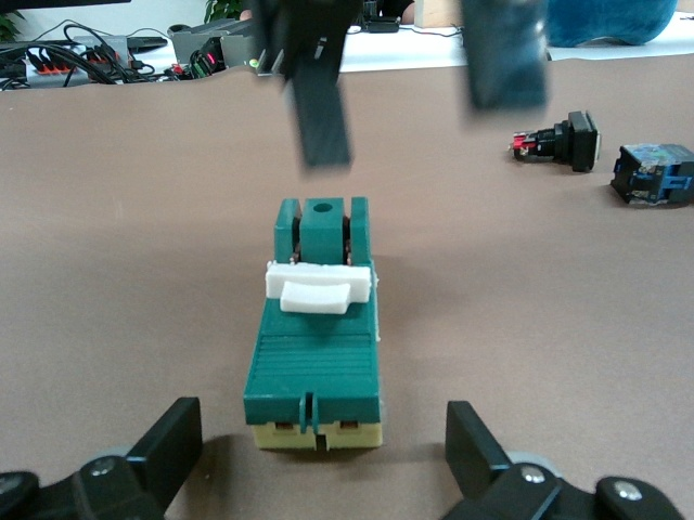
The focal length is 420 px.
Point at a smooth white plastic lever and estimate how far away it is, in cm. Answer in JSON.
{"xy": [319, 287], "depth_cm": 15.9}
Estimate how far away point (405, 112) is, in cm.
47.2
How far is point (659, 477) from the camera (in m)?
0.135
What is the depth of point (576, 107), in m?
0.457
